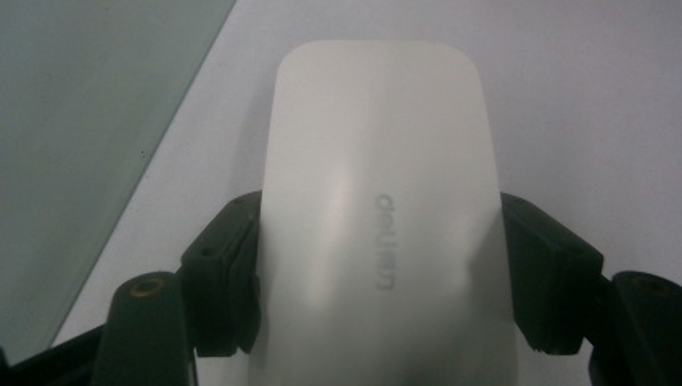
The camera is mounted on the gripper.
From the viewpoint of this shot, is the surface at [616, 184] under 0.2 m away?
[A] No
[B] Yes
B
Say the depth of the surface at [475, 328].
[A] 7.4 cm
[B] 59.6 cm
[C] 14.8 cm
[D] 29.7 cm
A
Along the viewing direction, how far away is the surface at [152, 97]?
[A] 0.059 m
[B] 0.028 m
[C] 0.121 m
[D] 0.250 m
C
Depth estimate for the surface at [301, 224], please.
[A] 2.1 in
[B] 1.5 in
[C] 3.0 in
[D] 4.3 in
C
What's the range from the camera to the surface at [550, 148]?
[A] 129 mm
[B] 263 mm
A
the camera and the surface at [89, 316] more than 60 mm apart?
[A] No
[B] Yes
B
